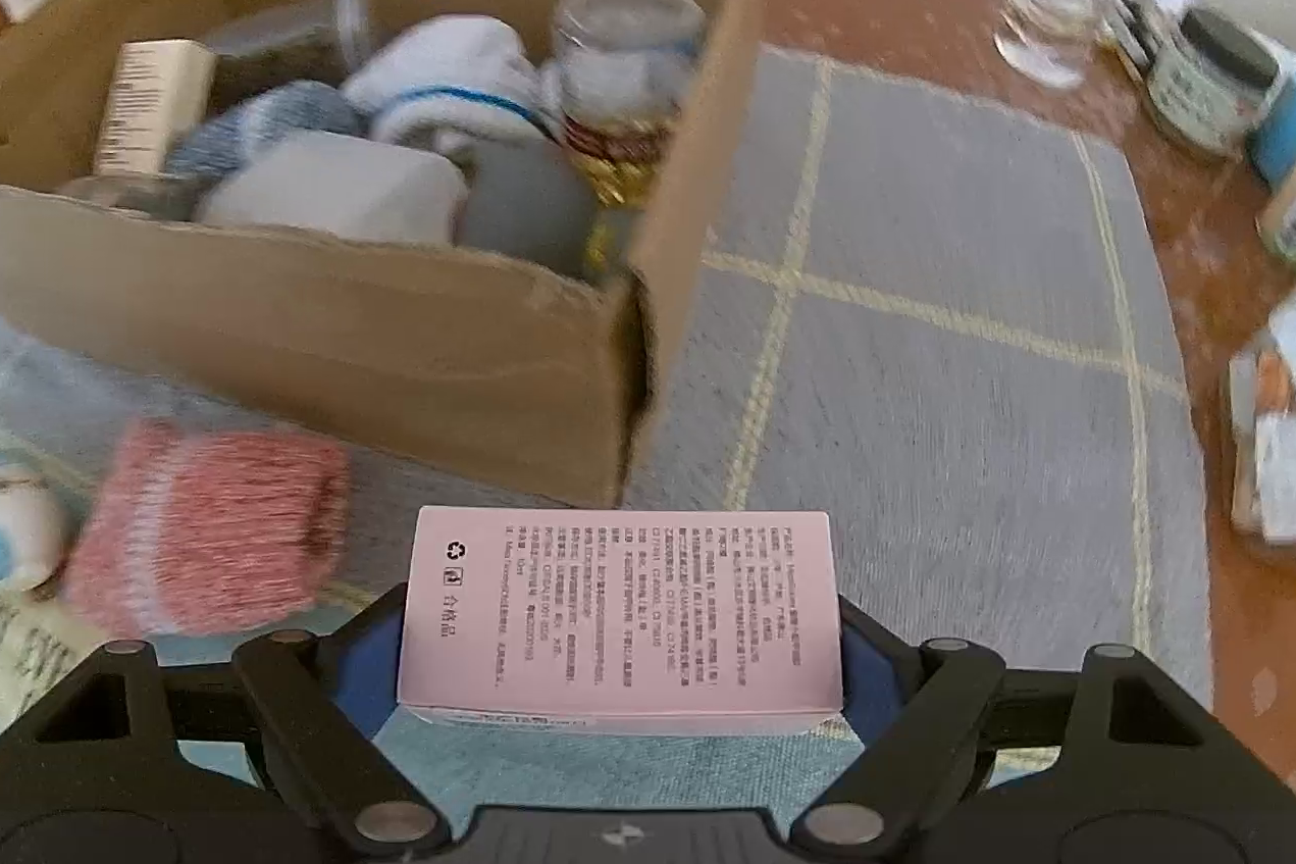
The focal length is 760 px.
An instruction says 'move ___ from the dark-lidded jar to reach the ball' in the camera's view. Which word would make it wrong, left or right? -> right
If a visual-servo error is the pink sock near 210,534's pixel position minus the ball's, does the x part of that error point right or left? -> right
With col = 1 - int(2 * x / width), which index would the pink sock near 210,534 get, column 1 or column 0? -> column 1
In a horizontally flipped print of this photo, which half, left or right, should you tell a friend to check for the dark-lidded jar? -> left
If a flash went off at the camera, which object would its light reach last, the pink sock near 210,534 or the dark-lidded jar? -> the dark-lidded jar
